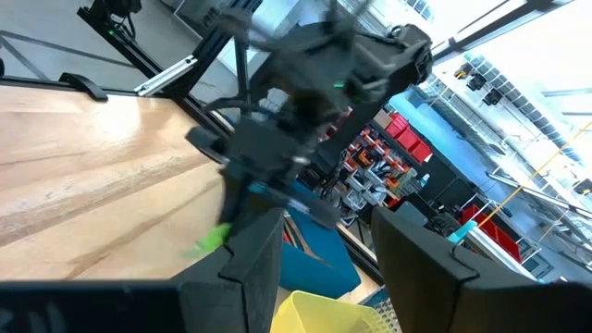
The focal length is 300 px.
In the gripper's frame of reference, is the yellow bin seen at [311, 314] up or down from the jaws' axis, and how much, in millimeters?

down: 220 mm

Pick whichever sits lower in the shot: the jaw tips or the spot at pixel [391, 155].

the jaw tips

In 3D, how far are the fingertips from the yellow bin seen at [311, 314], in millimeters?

274 mm

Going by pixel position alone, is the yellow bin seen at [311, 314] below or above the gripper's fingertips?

below

